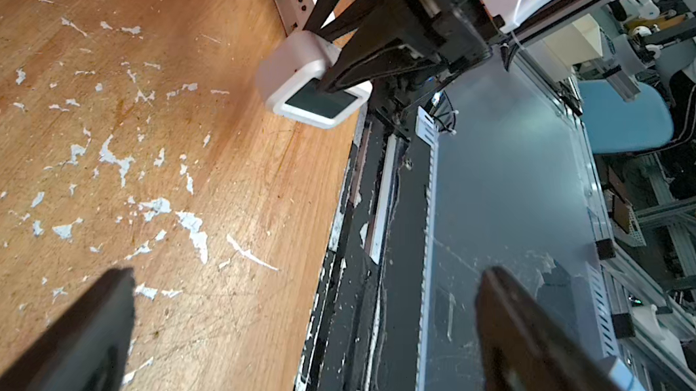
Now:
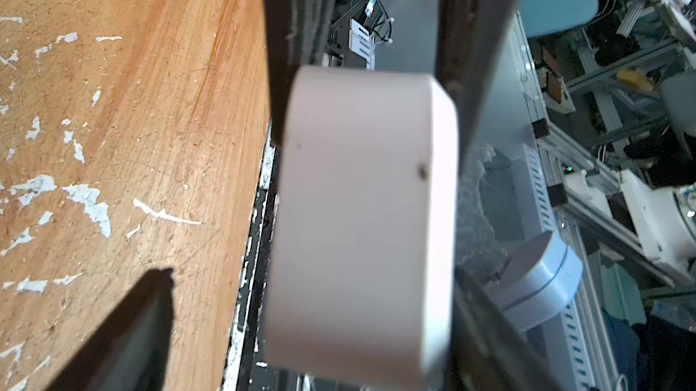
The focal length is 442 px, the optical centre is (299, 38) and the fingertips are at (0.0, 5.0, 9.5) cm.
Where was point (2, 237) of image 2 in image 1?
[129, 244]
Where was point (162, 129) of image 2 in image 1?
[253, 177]
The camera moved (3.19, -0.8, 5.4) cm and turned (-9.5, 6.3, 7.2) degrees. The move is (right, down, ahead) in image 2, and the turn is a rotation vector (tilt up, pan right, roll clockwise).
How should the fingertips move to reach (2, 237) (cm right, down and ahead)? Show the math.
In image 1: (129, 244)
Lens distortion: small
With the camera's turn undone = (129, 244) rotated by (9.5, -6.3, -7.2) degrees = (107, 189)
Disparity in x = 107 - 2 = 105 px
Pixels from centre = 107 - 299 = -192 px
Depth = (focal length * move right - pixels from centre * move ahead) / disparity = (442 * 3.19 - (-192) * 5.4) / 105 = (1409.98 - (-1036.8)) / 105 = 2446.78 / 105 = 23.3 cm
Right of the camera ≈ -15.7 cm
Down from the camera ≈ 9.9 cm
From the fingertips = (right, down, depth) - fingertips = (-15.7, 9.9, 23.3) - (0.0, 5.0, 9.5) = (-15.7, 4.9, 13.8) cm
Between the fingers? no
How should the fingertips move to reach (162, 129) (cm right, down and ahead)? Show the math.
In image 1: (253, 177)
Lens distortion: small
With the camera's turn undone = (253, 177) rotated by (9.5, -6.3, -7.2) degrees = (219, 109)
Disparity in x = 219 - 162 = 57 px
Pixels from centre = 219 - 299 = -80 px
Depth = (focal length * move right - pixels from centre * move ahead) / disparity = (442 * 3.19 - (-80) * 5.4) / 57 = (1409.98 - (-432)) / 57 = 1841.98 / 57 = 32.3 cm
Right of the camera ≈ -10.1 cm
Down from the camera ≈ 6.3 cm
From the fingertips = (right, down, depth) - fingertips = (-10.1, 6.3, 32.3) - (0.0, 5.0, 9.5) = (-10.1, 1.3, 22.8) cm
Between the fingers? no
